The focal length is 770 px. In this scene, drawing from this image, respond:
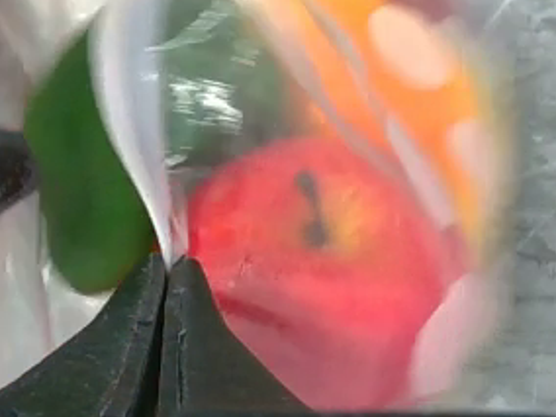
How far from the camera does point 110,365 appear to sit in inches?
3.59

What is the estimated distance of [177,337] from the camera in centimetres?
10.1

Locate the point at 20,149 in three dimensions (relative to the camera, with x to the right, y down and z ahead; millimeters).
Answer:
(-61, -14, 176)

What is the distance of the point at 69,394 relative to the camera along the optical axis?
81mm

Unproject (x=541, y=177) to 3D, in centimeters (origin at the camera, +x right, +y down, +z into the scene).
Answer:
(11.7, -1.4, 35.7)

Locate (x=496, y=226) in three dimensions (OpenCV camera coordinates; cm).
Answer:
(9.7, 0.8, 36.0)

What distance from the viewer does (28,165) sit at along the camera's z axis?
0.589ft

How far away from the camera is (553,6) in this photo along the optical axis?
0.35m

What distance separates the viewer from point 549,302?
14.13 inches

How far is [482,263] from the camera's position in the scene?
1.191 ft

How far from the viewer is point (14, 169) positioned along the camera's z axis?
177 millimetres

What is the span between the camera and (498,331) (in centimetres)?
36.3
